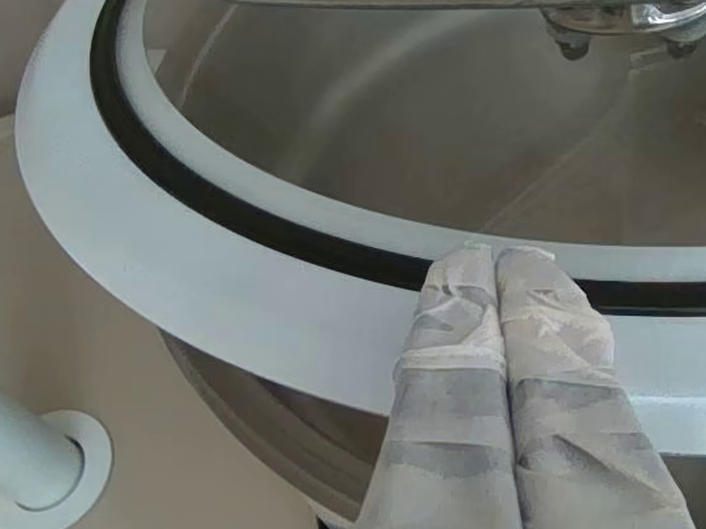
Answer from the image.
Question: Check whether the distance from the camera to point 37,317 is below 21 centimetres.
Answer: Nope

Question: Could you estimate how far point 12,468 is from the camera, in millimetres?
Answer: 341 millimetres

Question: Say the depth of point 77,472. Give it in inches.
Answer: 14.4 inches

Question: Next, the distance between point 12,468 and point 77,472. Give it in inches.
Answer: 1.2 inches

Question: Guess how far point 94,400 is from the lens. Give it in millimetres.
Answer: 390 millimetres

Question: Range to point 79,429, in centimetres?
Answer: 38.1 centimetres

